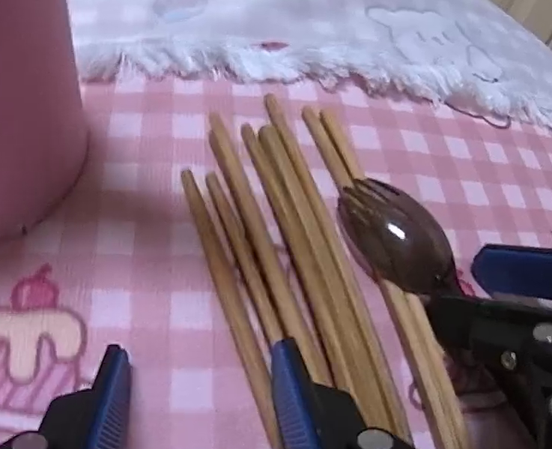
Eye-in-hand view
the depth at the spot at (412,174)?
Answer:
~7.2 inches.
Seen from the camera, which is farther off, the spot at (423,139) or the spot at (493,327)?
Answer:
The spot at (423,139).
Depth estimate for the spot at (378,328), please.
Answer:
~5.7 inches.
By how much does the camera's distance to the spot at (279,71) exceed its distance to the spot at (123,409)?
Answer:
~3.4 inches.
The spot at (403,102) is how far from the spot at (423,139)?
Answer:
~0.9 inches.
